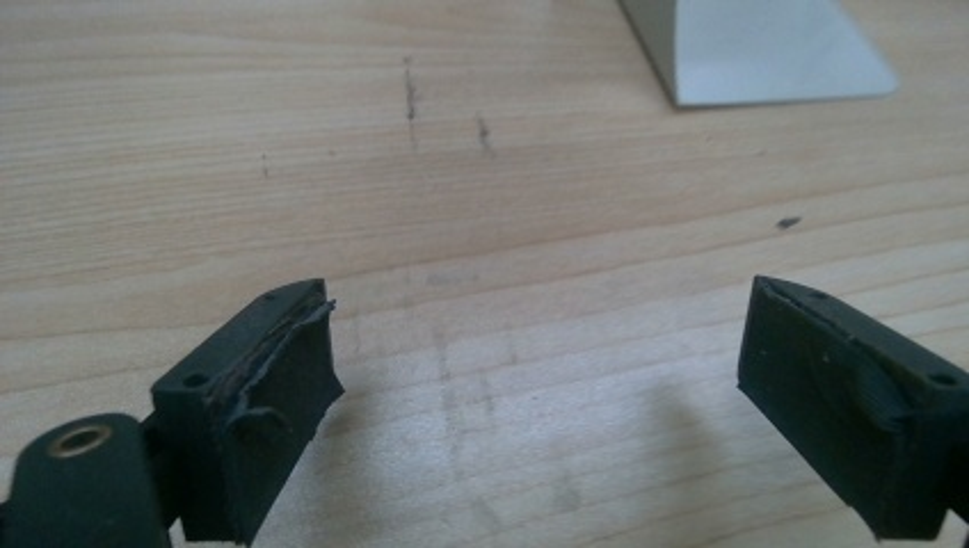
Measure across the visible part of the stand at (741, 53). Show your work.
Real size ≈ 8.7 cm
Opposite edges: (645, 53), (878, 53)
Size in the image = 878 - 645 = 233 px
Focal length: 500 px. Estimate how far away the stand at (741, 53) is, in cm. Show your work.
Distance = focal length × real size / size in the image = 500 × 8.7 / 233 = 18.7 cm
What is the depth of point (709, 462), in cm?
10.8
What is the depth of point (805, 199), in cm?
14.6
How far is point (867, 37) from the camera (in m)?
0.185
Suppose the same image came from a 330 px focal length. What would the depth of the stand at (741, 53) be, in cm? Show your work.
Distance = focal length × real size / size in the image = 330 × 8.7 / 233 = 12.3 cm
